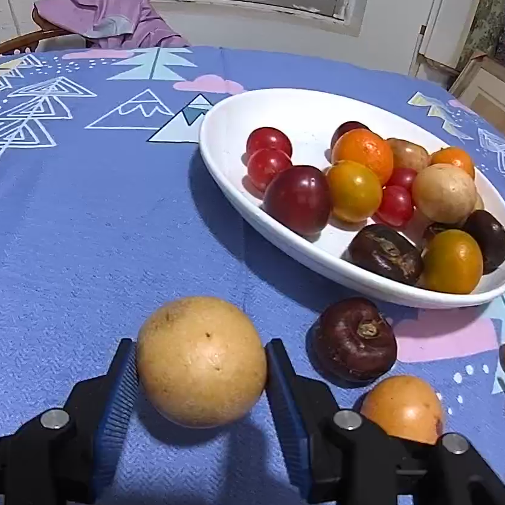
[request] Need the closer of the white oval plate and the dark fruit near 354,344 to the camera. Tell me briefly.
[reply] The dark fruit, it seems.
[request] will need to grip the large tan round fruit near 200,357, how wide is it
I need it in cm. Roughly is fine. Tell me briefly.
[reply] About 4 centimetres, judging by the image.
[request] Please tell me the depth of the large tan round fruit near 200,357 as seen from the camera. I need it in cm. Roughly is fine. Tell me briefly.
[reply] 10 centimetres from the camera.
